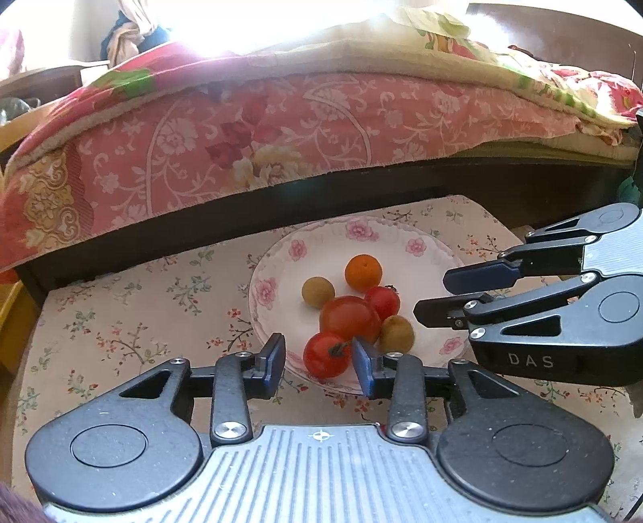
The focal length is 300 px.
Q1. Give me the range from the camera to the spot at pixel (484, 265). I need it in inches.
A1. 6.8

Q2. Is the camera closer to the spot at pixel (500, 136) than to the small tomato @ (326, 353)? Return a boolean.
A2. False

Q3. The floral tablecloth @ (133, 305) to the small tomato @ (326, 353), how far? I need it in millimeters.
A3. 210

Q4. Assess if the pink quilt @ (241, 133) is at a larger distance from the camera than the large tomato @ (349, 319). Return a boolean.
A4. True

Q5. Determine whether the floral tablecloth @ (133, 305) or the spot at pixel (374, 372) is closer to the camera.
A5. spot at pixel (374, 372)

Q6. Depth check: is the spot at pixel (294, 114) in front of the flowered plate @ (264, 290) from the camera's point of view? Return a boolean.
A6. False

